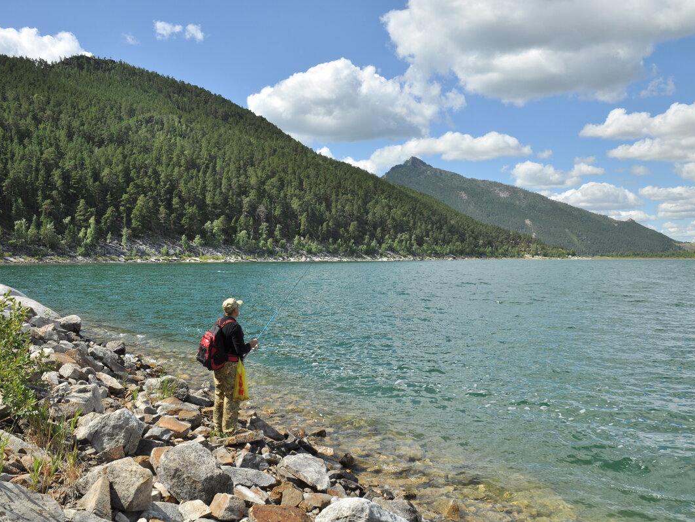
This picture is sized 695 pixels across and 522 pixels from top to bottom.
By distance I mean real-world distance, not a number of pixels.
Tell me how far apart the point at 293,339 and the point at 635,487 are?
17.7 m

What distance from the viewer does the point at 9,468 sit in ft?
18.4

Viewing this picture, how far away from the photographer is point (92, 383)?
10.4 meters

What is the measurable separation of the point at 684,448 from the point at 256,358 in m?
15.8

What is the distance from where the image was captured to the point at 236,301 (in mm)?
10002

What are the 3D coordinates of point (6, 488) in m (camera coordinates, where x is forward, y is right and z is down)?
(4.42, -3.60, 2.40)

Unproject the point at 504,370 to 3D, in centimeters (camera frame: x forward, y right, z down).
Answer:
(1840, 685, 479)

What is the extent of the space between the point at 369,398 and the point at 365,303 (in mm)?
26702

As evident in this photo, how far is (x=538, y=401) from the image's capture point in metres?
14.6

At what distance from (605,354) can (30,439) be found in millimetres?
23401

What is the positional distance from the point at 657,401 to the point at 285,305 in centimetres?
2949

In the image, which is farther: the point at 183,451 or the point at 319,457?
the point at 319,457

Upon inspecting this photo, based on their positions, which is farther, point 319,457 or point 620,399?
point 620,399

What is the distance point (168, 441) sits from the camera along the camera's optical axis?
797 cm

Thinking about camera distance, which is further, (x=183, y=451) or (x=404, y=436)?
(x=404, y=436)

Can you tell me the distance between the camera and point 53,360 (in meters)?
9.75

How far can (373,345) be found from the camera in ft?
75.7

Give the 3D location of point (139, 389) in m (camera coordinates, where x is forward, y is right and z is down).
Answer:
(12.66, -6.27, 3.88)

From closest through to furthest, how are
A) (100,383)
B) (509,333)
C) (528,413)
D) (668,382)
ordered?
(100,383) → (528,413) → (668,382) → (509,333)

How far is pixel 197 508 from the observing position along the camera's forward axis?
18.8ft

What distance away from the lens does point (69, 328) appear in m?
17.2

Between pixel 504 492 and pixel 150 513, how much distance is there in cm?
722

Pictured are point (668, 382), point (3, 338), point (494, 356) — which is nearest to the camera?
point (3, 338)
